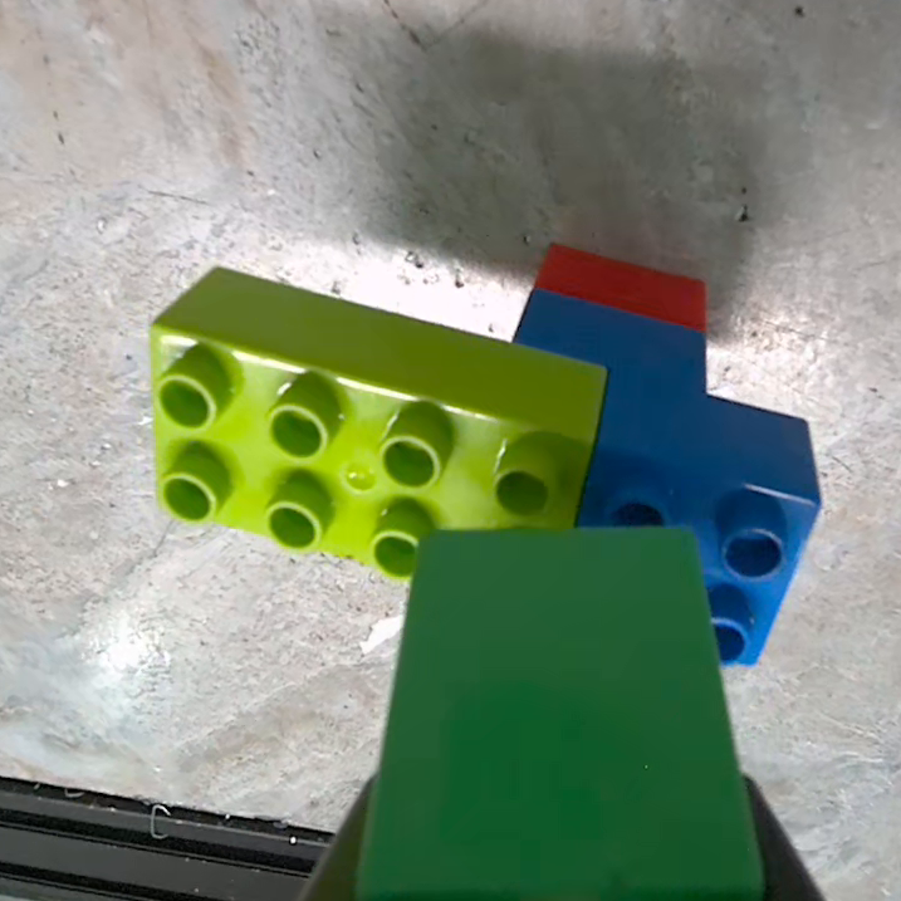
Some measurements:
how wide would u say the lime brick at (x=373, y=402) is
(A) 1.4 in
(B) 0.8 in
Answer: A
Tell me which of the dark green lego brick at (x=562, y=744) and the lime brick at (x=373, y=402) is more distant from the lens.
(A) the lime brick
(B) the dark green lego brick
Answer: A
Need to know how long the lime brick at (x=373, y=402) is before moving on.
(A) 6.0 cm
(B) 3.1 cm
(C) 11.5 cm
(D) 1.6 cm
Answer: A
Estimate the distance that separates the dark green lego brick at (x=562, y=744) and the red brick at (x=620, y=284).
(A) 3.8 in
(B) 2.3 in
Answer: A
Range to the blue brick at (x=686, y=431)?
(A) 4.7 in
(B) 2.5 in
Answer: A
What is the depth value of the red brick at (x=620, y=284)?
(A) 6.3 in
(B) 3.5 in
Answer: A
